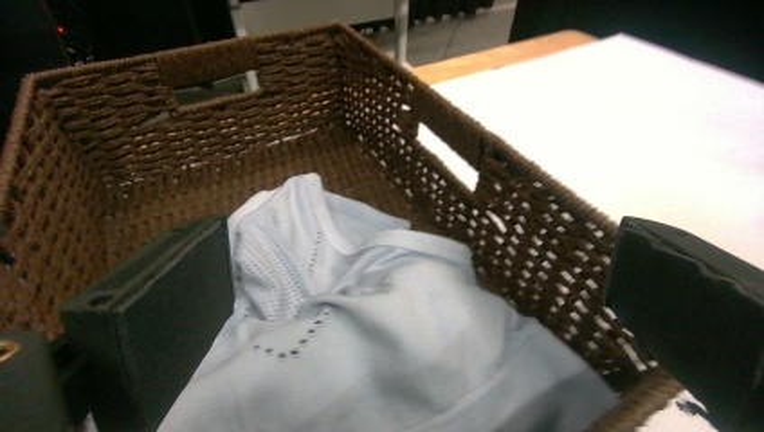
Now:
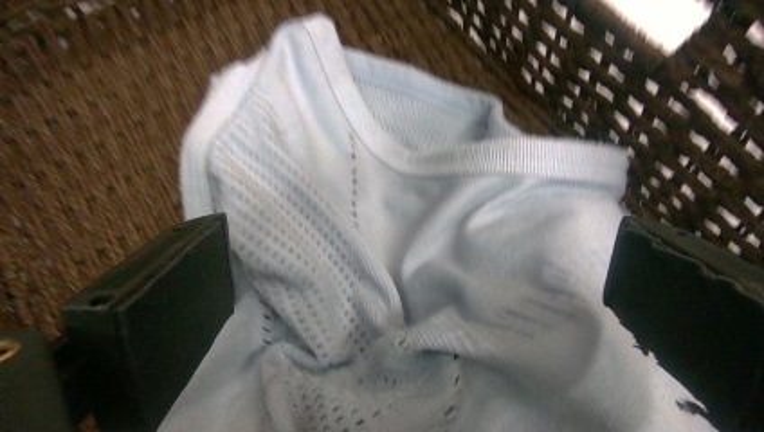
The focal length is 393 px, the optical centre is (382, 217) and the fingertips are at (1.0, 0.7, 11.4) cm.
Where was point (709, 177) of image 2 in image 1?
[509, 260]
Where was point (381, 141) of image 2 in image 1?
[337, 239]
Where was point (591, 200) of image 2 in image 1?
[432, 262]
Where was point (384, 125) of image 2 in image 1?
[341, 232]
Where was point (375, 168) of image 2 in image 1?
[331, 253]
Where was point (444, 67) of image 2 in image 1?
[387, 206]
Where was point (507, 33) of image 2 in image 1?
[420, 189]
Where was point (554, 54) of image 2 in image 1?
[438, 199]
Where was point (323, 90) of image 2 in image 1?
[307, 208]
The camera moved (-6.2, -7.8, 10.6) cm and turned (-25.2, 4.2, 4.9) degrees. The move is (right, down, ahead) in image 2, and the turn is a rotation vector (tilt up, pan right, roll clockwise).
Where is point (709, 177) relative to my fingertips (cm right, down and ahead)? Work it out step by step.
Same point in image 1: (509, 260)
Lens distortion: small
Without the rotation = (509, 260) rotated by (25.2, -4.2, -4.9) degrees = (479, 73)
Shift in x = 479 - 709 = -230 px
Pixels from centre = 479 - 382 = 97 px
Depth = (focal length · move right - pixels from centre · move ahead) / shift = (393 · (-6.2) - 97 · 10.6) / (-230) = (-2436.6 - 1028.2) / (-230) = -3464.8 / (-230) = 15.1 cm
Right of the camera = (x - centre x) · depth / focal length = (709 - 382) · 15.1 / 393 = 12.6 cm
Down from the camera = (y - centre y) · depth / focal length = (177 - 217) · 15.1 / 393 = -1.5 cm
Offset = (right, down, depth) - fingertips = (12.6, -1.5, 15.1) - (1.0, 0.7, 11.4) = (11.6, -2.2, 3.7) cm
If I closed now, would that point be between the fingertips? no
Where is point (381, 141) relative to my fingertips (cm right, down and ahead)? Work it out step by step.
Same point in image 1: (337, 239)
Lens distortion: small
Without the rotation = (337, 239) rotated by (25.2, -4.2, -4.9) degrees = (297, 63)
Shift in x = 297 - 381 = -84 px
Pixels from centre = 297 - 382 = -85 px
Depth = (focal length · move right - pixels from centre · move ahead) / shift = (393 · (-6.2) - (-85) · 10.6) / (-84) = (-2436.6 - (-901)) / (-84) = -1535.6 / (-84) = 18.3 cm
Right of the camera = (x - centre x) · depth / focal length = (381 - 382) · 18.3 / 393 = 0.0 cm
Down from the camera = (y - centre y) · depth / focal length = (141 - 217) · 18.3 / 393 = -3.5 cm
Offset = (right, down, depth) - fingertips = (0.0, -3.5, 18.3) - (1.0, 0.7, 11.4) = (-1.0, -4.2, 6.9) cm
If I closed now, would that point be between the fingertips? no
